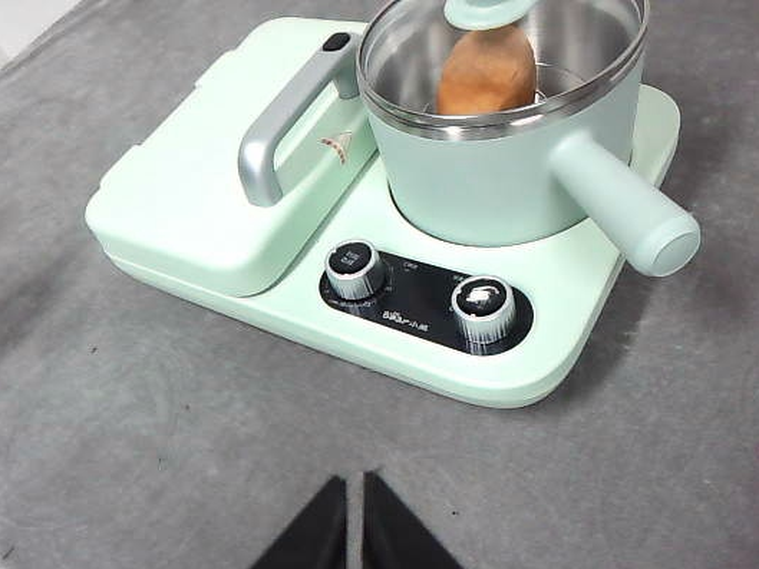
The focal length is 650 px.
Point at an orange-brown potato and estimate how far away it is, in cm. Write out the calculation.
Position in the image: (488, 72)
Edge pixels: (442, 76), (533, 65)
Apparent size = sqrt((533 - 442)^2 + (76 - 65)^2) = 92 px
Real size ≈ 5.0 cm
Distance = focal length * real size / apparent size = 650 * 5.0 / 92 = 35.3 cm
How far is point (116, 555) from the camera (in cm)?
40.0
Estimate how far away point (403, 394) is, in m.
0.411
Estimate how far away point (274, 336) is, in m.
0.468
